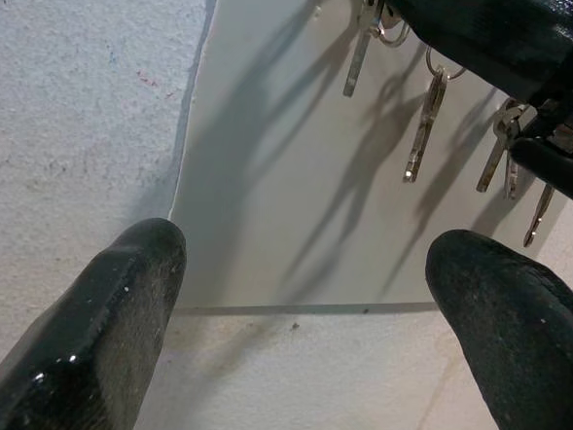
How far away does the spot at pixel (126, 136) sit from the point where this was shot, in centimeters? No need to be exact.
about 16 centimeters
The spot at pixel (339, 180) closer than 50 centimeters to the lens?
yep
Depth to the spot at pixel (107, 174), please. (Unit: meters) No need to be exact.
about 0.17 meters
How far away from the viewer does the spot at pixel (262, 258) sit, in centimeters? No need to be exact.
about 22 centimeters
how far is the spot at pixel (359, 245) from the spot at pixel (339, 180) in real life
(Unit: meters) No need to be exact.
about 0.05 meters
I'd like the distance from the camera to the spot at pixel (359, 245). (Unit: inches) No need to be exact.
about 10 inches
